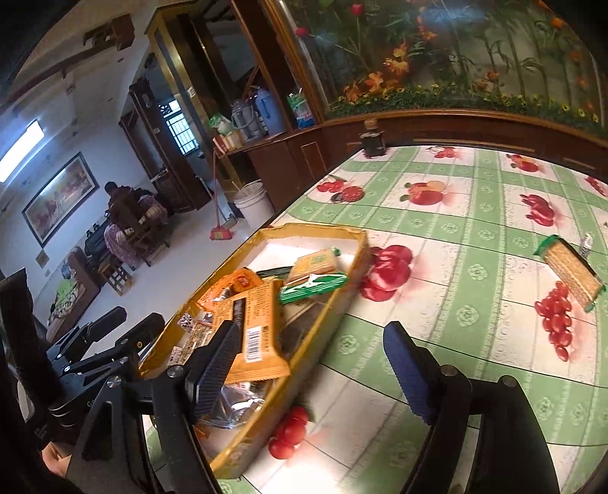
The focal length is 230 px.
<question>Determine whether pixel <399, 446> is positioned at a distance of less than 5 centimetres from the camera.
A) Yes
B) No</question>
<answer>B</answer>
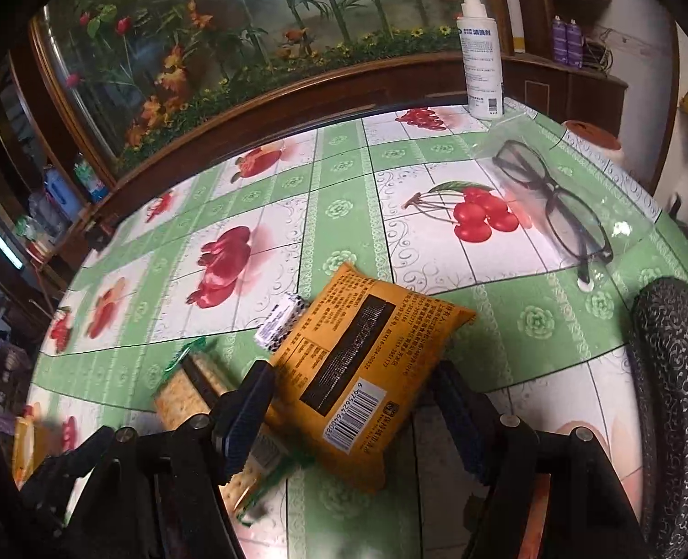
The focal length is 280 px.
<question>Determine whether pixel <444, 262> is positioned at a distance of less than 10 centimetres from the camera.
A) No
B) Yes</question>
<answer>A</answer>
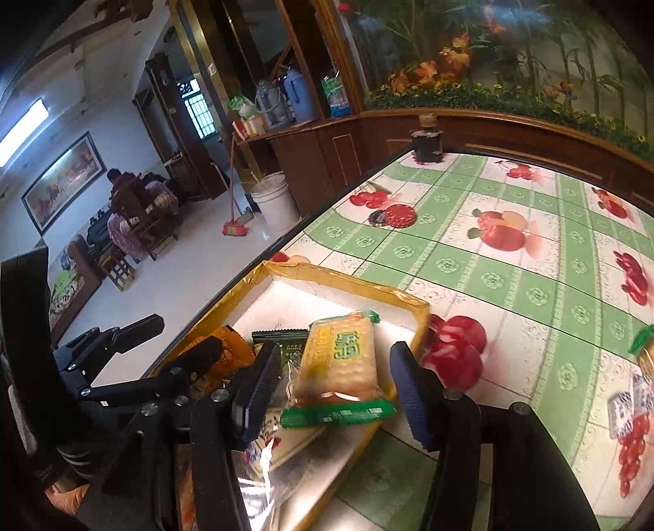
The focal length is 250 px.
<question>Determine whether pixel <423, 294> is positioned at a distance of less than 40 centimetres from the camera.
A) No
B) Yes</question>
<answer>B</answer>
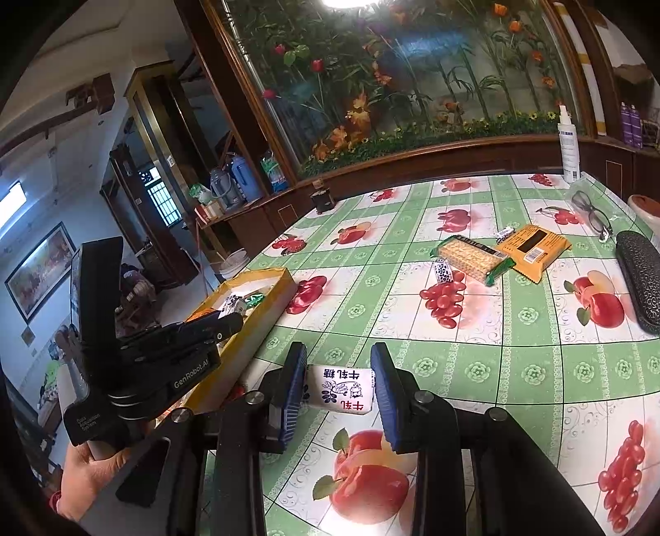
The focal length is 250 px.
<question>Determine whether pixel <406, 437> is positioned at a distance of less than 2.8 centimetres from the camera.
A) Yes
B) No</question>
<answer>B</answer>
